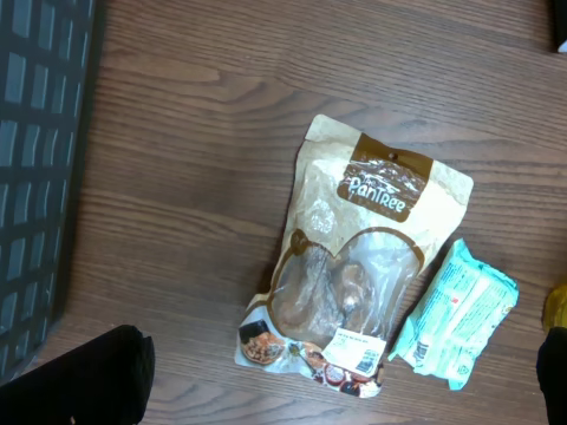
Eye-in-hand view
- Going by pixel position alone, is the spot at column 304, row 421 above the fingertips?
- no
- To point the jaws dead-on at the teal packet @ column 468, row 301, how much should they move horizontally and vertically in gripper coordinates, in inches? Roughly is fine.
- 5 inches to the right; 6 inches down
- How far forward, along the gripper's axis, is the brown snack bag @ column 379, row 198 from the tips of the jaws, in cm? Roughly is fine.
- 24 centimeters
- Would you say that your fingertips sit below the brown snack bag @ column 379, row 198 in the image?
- yes
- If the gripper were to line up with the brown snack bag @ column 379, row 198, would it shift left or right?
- right
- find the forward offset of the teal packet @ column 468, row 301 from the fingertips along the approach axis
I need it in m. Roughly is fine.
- 0.20 meters
